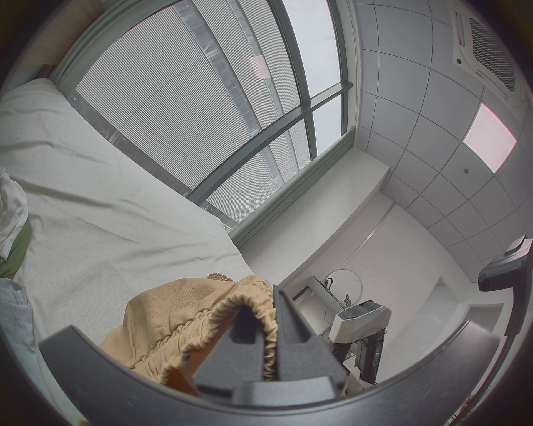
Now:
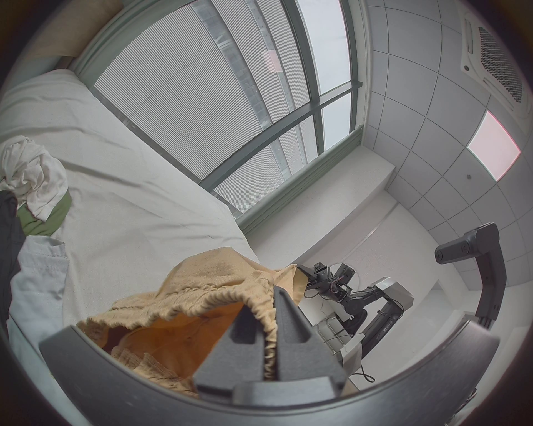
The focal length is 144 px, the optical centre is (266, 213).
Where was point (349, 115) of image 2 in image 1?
[340, 118]
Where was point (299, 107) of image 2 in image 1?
[288, 112]
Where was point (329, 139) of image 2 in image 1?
[320, 144]
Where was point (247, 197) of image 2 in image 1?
[241, 207]
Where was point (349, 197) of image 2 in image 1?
[345, 201]
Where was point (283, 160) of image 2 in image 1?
[274, 167]
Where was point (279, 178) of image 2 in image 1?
[272, 186]
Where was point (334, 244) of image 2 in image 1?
[333, 250]
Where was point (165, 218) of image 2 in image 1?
[143, 243]
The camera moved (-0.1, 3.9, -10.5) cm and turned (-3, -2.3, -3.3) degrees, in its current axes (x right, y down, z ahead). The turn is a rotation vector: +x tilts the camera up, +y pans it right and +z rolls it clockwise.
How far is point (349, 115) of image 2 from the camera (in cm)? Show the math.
Match in image 1: (340, 118)
Lens distortion: too large to triangulate
Depth by eye ~ 190.3 cm
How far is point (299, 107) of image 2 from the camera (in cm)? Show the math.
Match in image 1: (288, 112)
Lens distortion: too large to triangulate
Depth by eye ~ 144.7 cm
